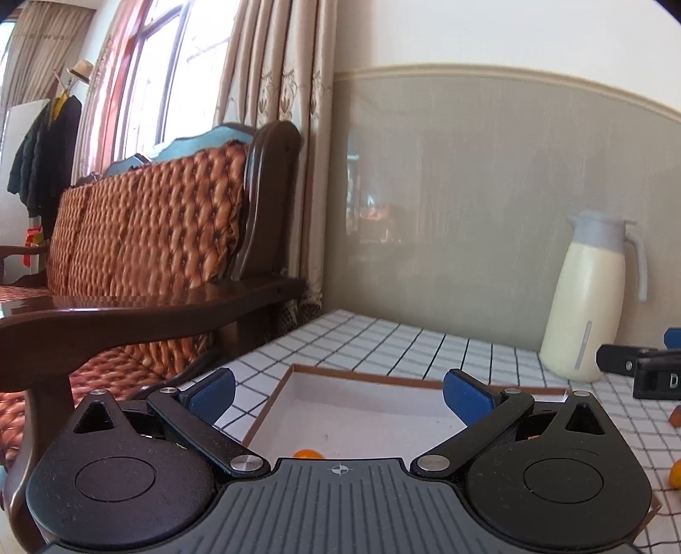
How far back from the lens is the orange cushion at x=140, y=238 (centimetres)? Roughly 71.1 cm.
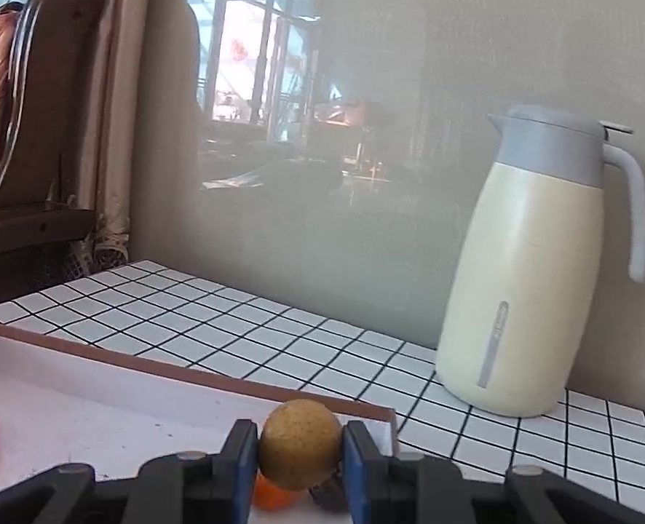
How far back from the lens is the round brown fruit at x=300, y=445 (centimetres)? Roughly 13.0 cm.
